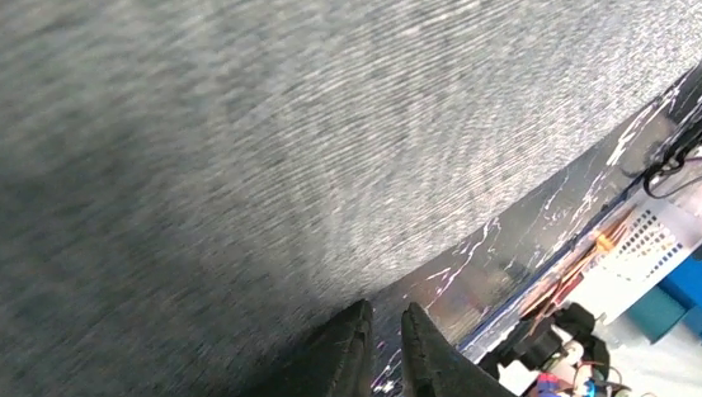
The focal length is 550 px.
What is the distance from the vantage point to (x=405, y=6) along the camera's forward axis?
2.79 inches

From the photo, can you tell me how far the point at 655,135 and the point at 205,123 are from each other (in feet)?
1.246

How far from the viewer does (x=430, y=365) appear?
0.298ft

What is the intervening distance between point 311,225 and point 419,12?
0.040 metres

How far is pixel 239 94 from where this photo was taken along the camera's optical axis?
63mm

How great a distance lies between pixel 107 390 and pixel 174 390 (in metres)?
0.020

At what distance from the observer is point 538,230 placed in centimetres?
29.2

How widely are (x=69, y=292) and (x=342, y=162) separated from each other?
42 millimetres

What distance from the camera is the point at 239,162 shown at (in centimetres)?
7.1

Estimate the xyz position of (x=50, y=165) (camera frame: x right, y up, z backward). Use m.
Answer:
(-0.027, 0.003, -0.052)

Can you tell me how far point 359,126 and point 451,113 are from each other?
0.084 ft

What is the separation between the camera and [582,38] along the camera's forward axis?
4.75 inches

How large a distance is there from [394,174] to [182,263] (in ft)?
0.142

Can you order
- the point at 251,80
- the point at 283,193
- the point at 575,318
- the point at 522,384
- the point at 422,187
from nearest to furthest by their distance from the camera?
the point at 251,80
the point at 283,193
the point at 422,187
the point at 575,318
the point at 522,384

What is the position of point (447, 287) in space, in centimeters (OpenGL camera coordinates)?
(4.1, -3.8, -23.0)

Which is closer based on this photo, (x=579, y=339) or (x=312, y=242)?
(x=312, y=242)

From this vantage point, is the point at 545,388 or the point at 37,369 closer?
the point at 37,369

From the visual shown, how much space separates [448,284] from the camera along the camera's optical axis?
0.227 m

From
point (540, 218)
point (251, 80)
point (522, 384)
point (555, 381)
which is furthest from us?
point (522, 384)

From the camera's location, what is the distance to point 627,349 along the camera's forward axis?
8.252 ft

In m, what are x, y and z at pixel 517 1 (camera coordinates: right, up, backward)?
(0.027, 0.032, -0.089)

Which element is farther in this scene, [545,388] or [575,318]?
[575,318]

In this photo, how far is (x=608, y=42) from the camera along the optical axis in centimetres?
13.5
